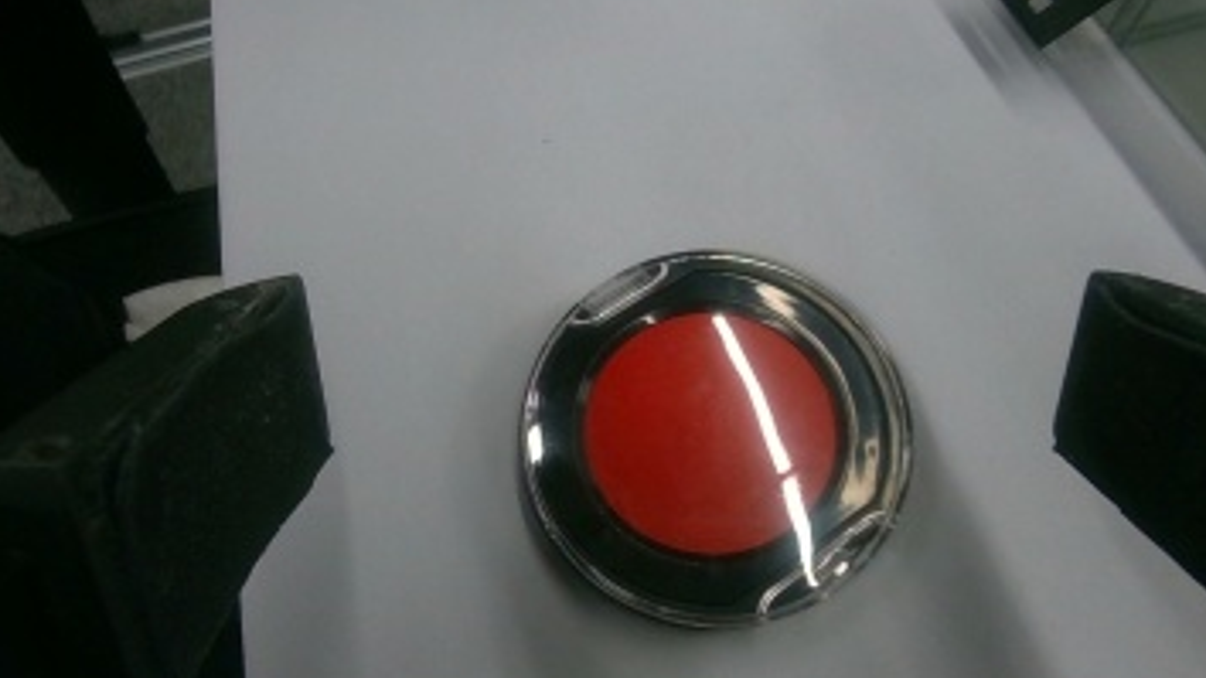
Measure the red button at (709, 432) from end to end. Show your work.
Actual size ~ 4.0 cm
Edges: (622, 520), (796, 346)
Size in the image = sqrt((796 - 622)**2 + (520 - 346)**2) = 246 px
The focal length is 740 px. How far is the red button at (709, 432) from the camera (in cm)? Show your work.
Distance from the camera = focal length * actual size / size in the image = 740 * 4.0 / 246 = 12.0 cm
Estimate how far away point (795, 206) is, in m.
0.144
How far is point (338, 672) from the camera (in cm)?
11.0
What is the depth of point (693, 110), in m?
0.156
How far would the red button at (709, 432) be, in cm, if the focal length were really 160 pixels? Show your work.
Distance from the camera = focal length * actual size / size in the image = 160 * 4.0 / 246 = 2.6 cm
